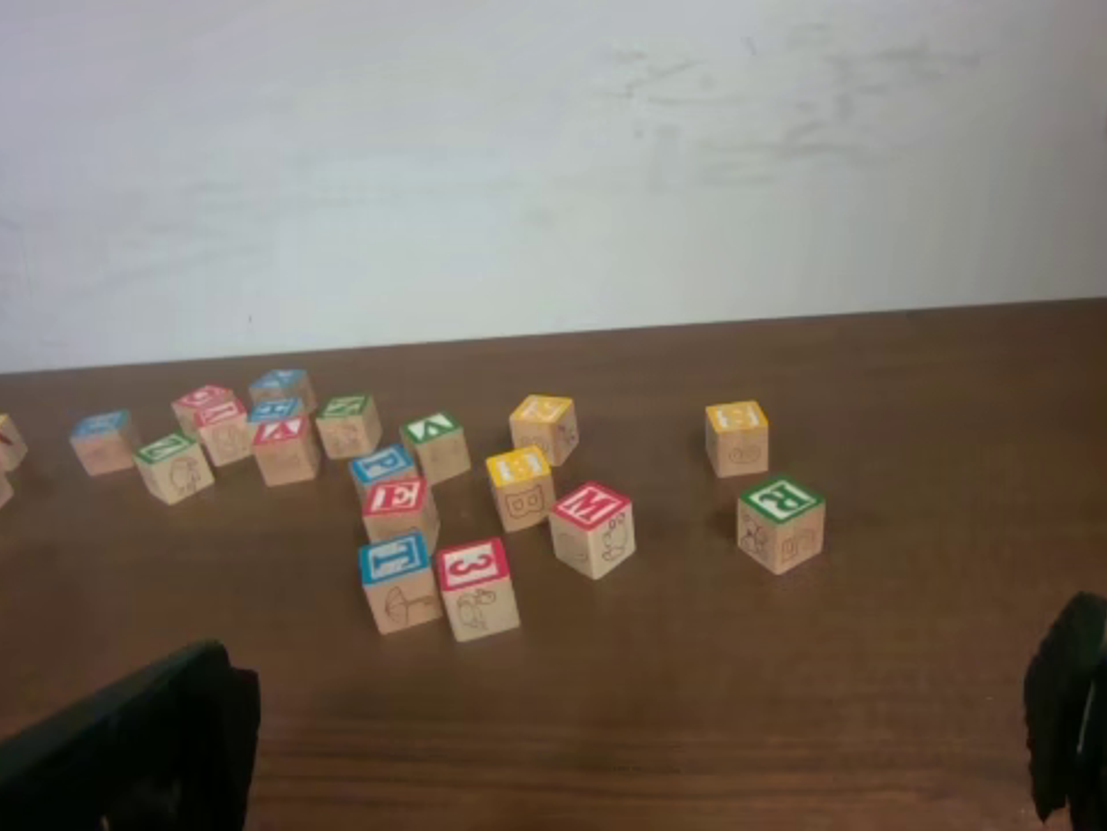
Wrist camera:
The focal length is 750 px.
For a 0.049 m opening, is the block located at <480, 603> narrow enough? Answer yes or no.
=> yes
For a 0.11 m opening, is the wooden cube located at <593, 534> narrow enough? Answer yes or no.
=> yes
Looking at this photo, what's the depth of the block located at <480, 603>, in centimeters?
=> 33.0 cm
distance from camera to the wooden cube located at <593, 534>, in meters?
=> 0.352 m
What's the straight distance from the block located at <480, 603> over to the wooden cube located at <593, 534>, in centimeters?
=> 6.1 cm
